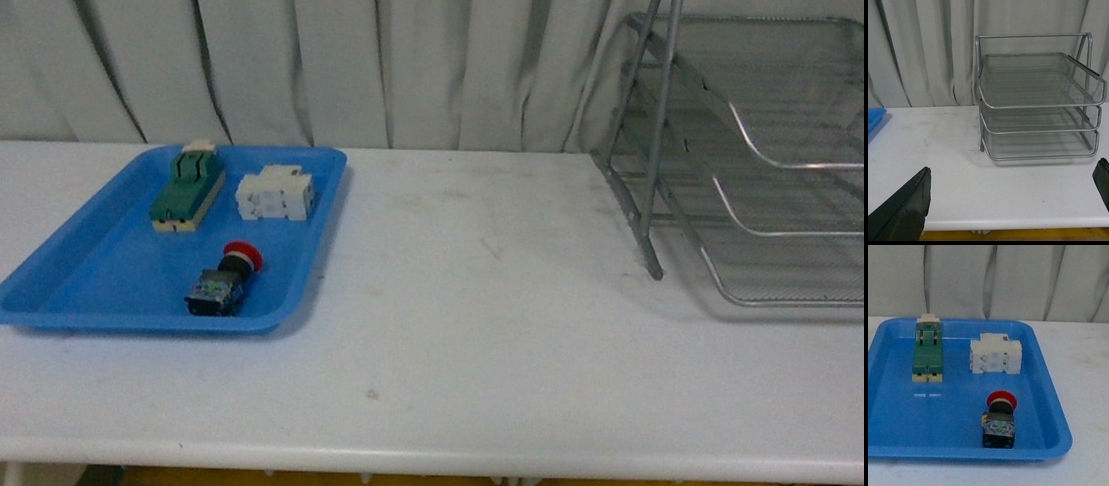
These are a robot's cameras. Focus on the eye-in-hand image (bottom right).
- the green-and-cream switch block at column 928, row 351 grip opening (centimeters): 4
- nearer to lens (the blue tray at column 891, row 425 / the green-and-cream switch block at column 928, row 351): blue tray
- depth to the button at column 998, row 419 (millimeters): 452
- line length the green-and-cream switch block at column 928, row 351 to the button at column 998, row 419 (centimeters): 18
